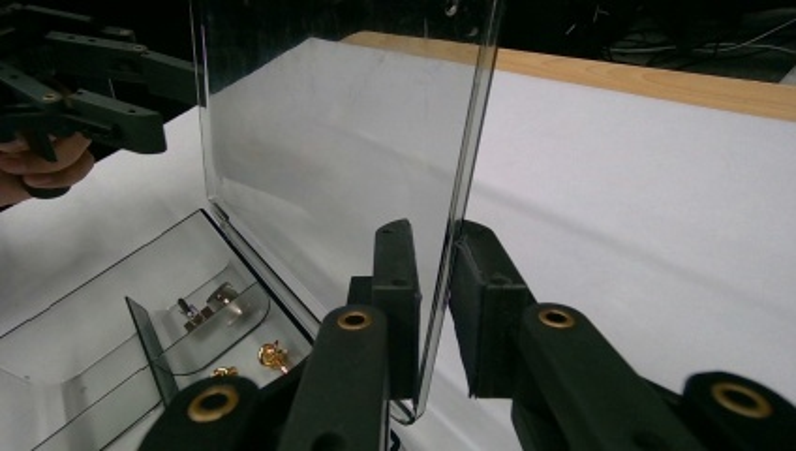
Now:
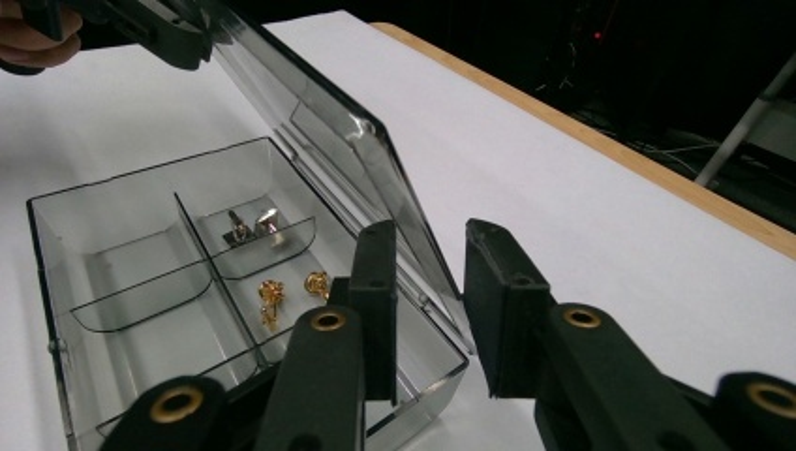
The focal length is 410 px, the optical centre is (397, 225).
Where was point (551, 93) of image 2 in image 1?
[584, 31]
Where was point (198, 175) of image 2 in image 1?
[144, 271]
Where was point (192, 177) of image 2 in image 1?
[139, 275]
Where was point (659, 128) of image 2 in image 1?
[731, 19]
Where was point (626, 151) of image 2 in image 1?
[649, 73]
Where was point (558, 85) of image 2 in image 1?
[592, 18]
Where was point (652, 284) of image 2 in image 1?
[701, 244]
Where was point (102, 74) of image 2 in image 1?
[98, 185]
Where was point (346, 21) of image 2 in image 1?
[315, 47]
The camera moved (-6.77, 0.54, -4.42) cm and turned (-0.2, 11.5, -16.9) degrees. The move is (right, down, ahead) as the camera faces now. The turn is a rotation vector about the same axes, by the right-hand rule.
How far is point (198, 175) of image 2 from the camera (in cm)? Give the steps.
Same point in image 1: (144, 271)
Lens distortion: small
With the camera's turn undone = (144, 271) rotated by (0.2, -11.5, 16.9) degrees = (10, 175)
Shift in x = 10 - 198 = -188 px
Pixels from centre = 10 - 397 = -387 px
Depth = (focal length * move right - pixels from centre * move ahead) / shift = (410 * (-6.77) - (-387) * (-4.42)) / (-188) = (-2775.7 - 1710.54) / (-188) = -4486.24 / (-188) = 23.9 cm
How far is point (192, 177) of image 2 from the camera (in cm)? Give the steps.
Same point in image 1: (139, 275)
Lens distortion: small
With the camera's turn undone = (139, 275) rotated by (0.2, -11.5, 16.9) degrees = (2, 178)
Shift in x = 2 - 192 = -190 px
Pixels from centre = 2 - 397 = -395 px
Depth = (focal length * move right - pixels from centre * move ahead) / shift = (410 * (-6.77) - (-395) * (-4.42)) / (-190) = (-2775.7 - 1745.9) / (-190) = -4521.6 / (-190) = 23.8 cm
